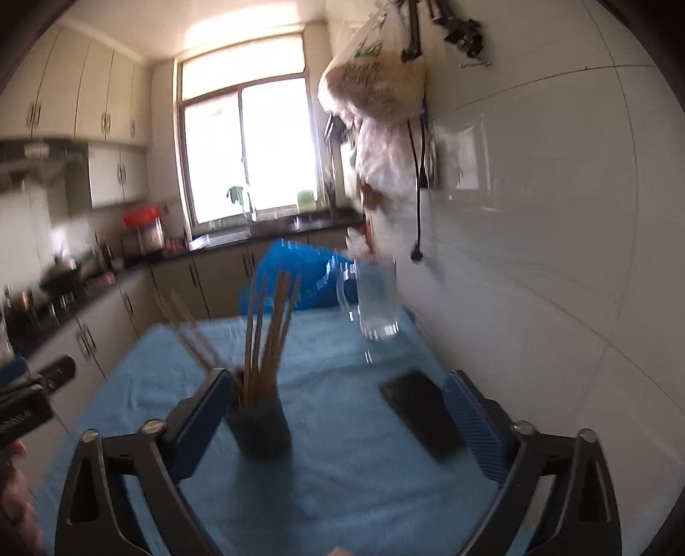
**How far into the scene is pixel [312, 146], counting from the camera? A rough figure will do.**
about 183 centimeters

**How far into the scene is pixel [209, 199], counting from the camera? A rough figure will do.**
about 192 centimeters

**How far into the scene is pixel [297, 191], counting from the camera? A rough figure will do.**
about 196 centimeters

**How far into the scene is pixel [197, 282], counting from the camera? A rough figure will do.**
about 151 centimeters

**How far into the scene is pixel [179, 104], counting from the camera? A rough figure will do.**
about 150 centimeters

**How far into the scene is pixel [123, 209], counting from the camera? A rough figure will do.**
about 157 centimeters

